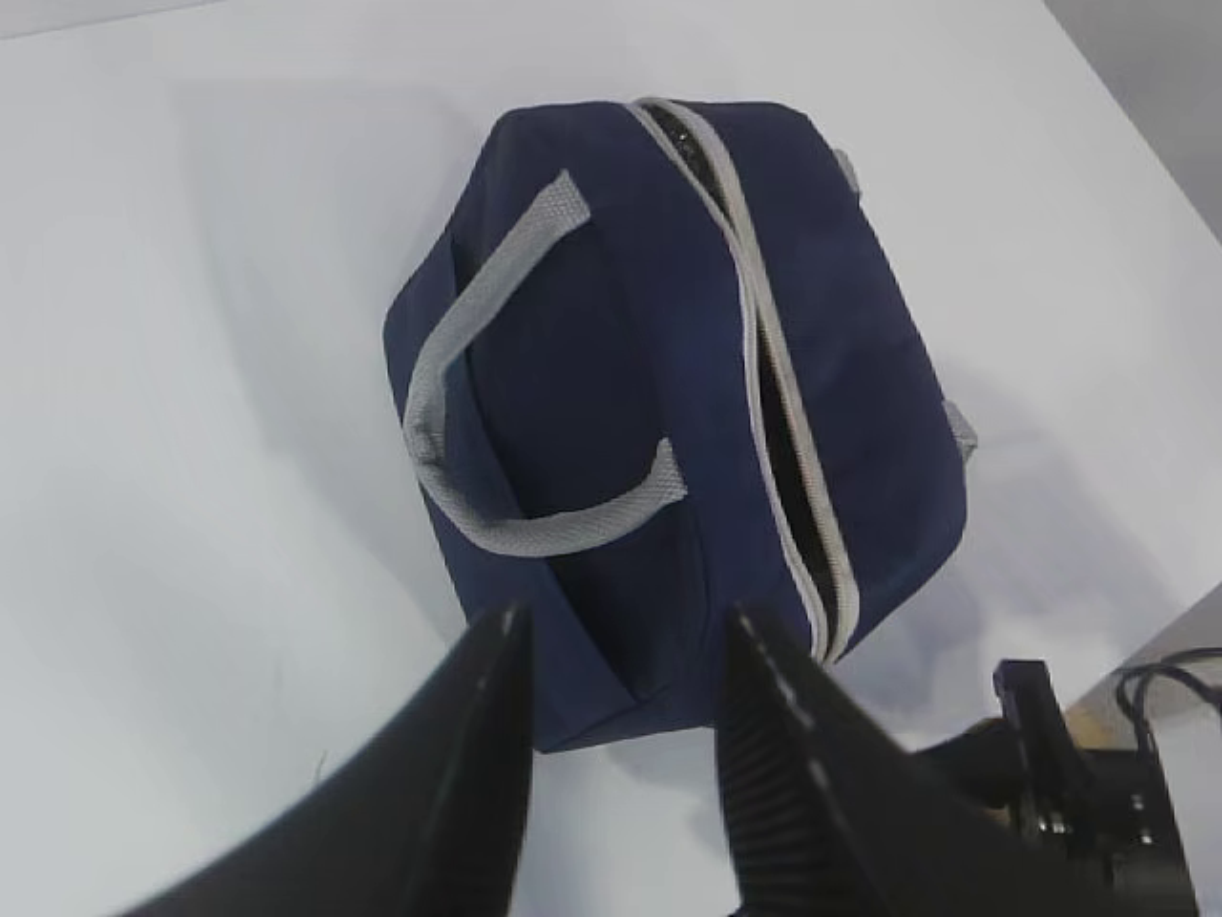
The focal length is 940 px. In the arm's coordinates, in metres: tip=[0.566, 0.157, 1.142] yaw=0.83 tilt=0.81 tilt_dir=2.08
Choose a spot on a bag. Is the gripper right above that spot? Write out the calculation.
Bag: at (571, 363)
Going straight down, the gripper lands at: (369, 771)
Gap right in the image: about 0.040 m
Gap up in the image: about 0.133 m
Image right, in the arm's axes = (cos(yaw), sin(yaw)) = (cos(0.83), sin(0.83)) = (0.675, 0.738)
Image up, in the arm's axes = (-sin(yaw), cos(yaw)) = (-0.738, 0.675)
Move = gap right * image right + gap up * image up = 0.040 * (0.675, 0.738) + 0.133 * (-0.738, 0.675) = (-0.071, 0.119) m
Target = tip + move = (0.566, 0.157) + (-0.071, 0.119) = (0.495, 0.276) m
Distance to move = sqrt((-0.071)^2 + 0.119^2) = 0.139 m
Lined up (within 0.02 m)? 0.139 >= 0.02, so no
